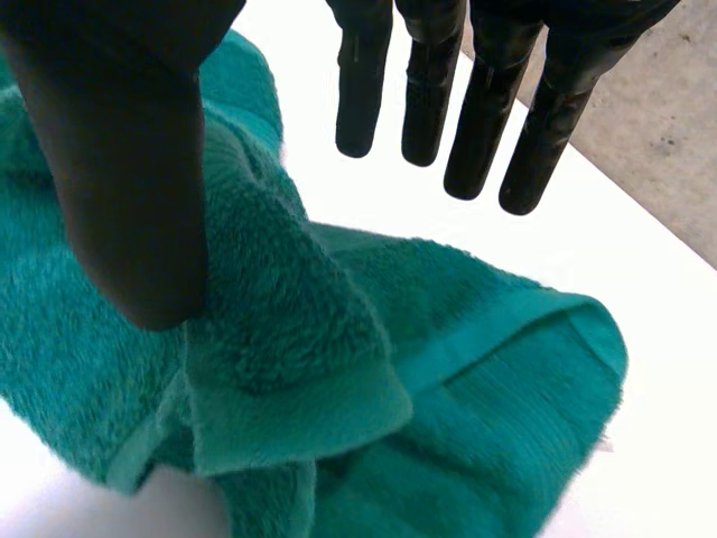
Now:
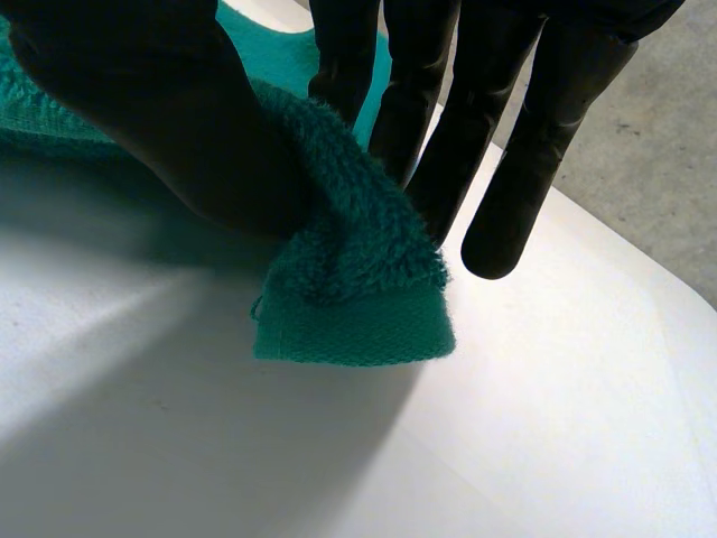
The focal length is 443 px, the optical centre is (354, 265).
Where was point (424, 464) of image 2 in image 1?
out of view
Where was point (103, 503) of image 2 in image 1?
out of view
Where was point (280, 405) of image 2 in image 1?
out of view
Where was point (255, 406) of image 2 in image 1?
out of view
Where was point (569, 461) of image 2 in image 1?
out of view
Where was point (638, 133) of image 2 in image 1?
out of view
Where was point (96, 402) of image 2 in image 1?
out of view
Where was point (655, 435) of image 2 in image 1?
out of view
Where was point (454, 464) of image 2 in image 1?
out of view
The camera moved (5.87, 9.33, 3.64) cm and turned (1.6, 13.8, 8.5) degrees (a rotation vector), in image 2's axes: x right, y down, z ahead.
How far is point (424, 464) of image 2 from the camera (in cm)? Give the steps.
In image 1: out of view, so can't triangulate
Estimated depth ≈ 15.3 cm
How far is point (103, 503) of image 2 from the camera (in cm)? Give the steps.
In image 1: out of view, so can't triangulate
Estimated depth ≈ 10.3 cm
